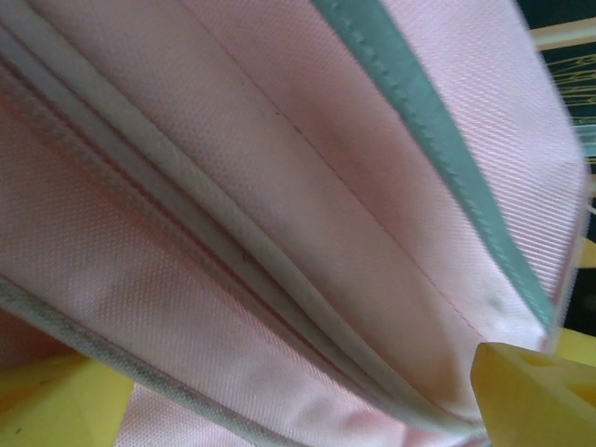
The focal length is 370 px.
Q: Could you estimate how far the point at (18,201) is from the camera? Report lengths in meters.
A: 0.070 meters.
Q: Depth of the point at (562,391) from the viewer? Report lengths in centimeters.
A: 6.6 centimeters.
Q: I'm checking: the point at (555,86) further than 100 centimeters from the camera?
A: No.
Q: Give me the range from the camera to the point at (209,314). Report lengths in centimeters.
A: 8.7 centimeters.
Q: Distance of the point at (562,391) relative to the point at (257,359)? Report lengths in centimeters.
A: 6.4 centimeters.
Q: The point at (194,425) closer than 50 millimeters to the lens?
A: No.
